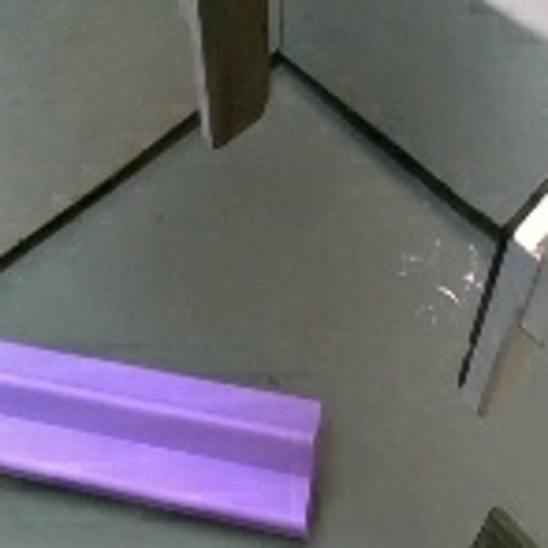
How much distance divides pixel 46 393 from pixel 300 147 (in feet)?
0.63

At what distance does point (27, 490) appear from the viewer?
0.836 feet

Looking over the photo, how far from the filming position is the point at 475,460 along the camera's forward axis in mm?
250

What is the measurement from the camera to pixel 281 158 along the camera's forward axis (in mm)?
359

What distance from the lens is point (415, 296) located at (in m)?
0.30

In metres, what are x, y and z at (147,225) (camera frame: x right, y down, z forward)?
(-0.070, -0.020, 0.334)

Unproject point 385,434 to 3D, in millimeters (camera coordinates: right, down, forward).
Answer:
(51, 55, 259)

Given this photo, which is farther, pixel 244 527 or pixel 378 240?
pixel 378 240

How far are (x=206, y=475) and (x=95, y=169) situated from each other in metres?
0.17

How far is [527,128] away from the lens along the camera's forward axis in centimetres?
30.5

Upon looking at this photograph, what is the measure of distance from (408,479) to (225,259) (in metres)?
0.13

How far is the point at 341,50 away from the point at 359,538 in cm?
23.3

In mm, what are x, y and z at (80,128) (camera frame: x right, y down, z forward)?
(-107, -60, 338)

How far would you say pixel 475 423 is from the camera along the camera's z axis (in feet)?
0.85

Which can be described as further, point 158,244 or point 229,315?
point 158,244

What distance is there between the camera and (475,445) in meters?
0.25

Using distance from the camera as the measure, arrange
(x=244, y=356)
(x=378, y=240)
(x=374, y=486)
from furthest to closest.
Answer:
(x=378, y=240)
(x=244, y=356)
(x=374, y=486)

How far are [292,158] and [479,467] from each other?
0.584 feet

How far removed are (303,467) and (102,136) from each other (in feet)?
0.66

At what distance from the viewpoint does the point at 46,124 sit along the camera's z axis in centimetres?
32.9

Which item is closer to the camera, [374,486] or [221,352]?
[374,486]

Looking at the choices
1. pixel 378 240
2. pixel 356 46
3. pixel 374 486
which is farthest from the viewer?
pixel 356 46

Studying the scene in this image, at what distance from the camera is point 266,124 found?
376 millimetres
